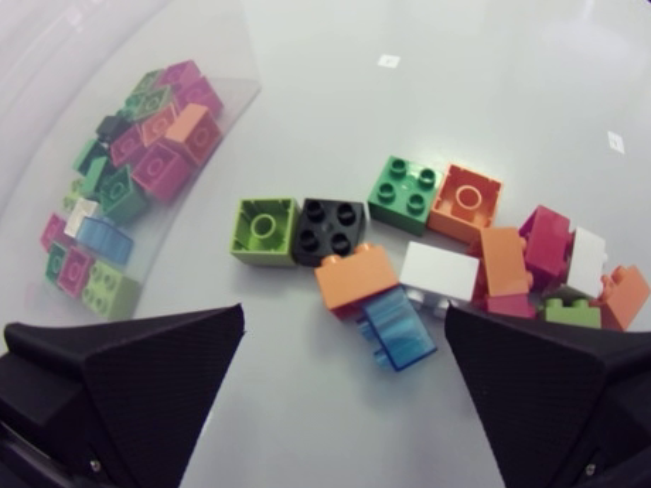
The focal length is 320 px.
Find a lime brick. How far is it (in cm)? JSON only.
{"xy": [265, 229], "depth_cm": 16.9}
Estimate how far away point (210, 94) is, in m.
0.18
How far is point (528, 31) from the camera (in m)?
0.24
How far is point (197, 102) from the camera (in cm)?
17.8
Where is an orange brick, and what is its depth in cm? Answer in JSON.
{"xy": [354, 276], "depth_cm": 13.5}
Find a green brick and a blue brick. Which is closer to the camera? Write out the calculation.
Green brick: at (406, 191), depth ≈ 16.1 cm
Blue brick: at (399, 328), depth ≈ 12.4 cm
Comparison: 12.4 < 16.1
Answer: blue brick
